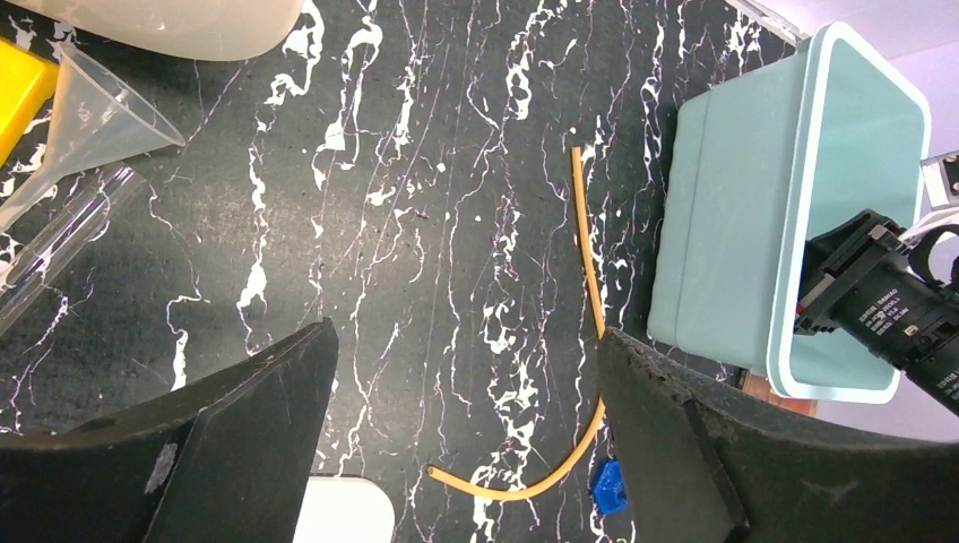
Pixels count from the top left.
in camera coordinates (x right, y down, z forward), what is the position of the tan rubber tube? use cm.
[1.4, 17.5, 39.5]
